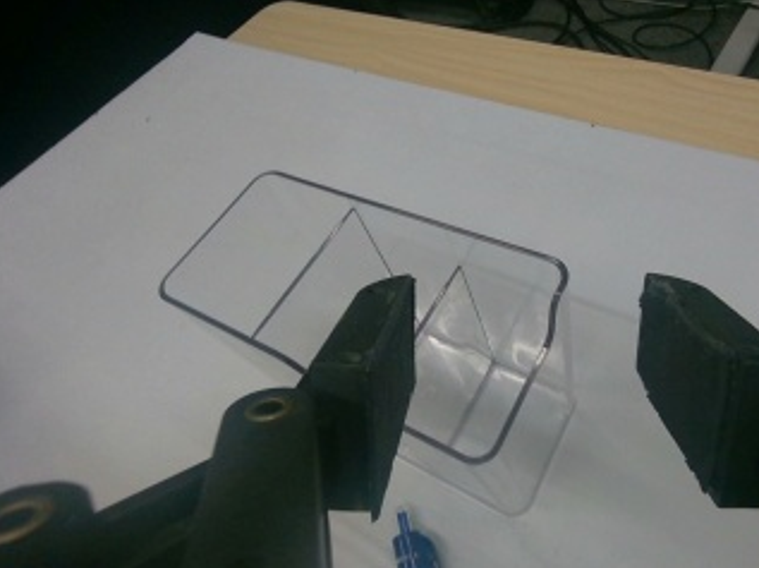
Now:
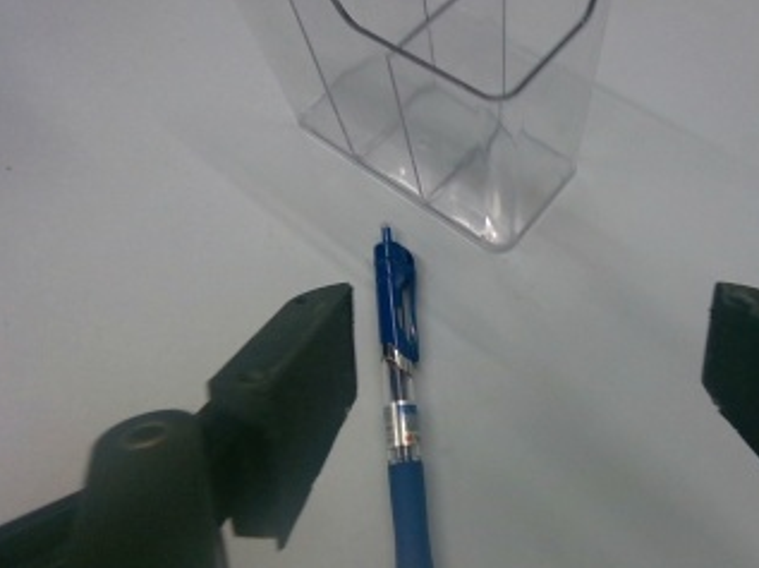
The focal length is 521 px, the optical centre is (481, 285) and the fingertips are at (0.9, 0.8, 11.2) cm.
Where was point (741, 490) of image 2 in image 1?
out of view
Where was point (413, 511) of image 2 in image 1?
out of view
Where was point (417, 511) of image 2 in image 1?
out of view
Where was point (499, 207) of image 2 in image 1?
[509, 469]
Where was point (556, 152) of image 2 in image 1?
[552, 385]
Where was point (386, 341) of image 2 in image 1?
out of view
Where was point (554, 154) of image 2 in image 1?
[550, 389]
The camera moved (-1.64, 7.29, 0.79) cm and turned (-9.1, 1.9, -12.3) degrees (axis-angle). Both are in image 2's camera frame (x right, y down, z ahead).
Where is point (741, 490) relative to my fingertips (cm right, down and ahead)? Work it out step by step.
In image 1: out of view, so can't triangulate
Depth by eye ≈ 17.3 cm
Right of the camera = (x − centre x) × depth / focal length = (741 − 481) × 17.3 / 521 = 8.6 cm
Down from the camera = (y − centre y) × depth / focal length = (490 − 285) × 17.3 / 521 = 6.8 cm
From the fingertips = (right, down, depth) − fingertips = (8.6, 6.8, 17.3) − (0.9, 0.8, 11.2) = (7.7, 6.0, 6.1) cm
Would closing now pinch that exact spot? no
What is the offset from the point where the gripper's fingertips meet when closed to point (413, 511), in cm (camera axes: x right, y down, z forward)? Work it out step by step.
In image 1: out of view, so can't triangulate
Depth by eye ≈ 16.5 cm
Right of the camera = (x − centre x) × depth / focal length = (413 − 481) × 16.5 / 521 = -2.2 cm
Down from the camera = (y − centre y) × depth / focal length = (511 − 285) × 16.5 / 521 = 7.2 cm
From the fingertips = (right, down, depth) − fingertips = (-2.2, 7.2, 16.5) − (0.9, 0.8, 11.2) = (-3.1, 6.4, 5.3) cm
Would closing now pinch that exact spot? no
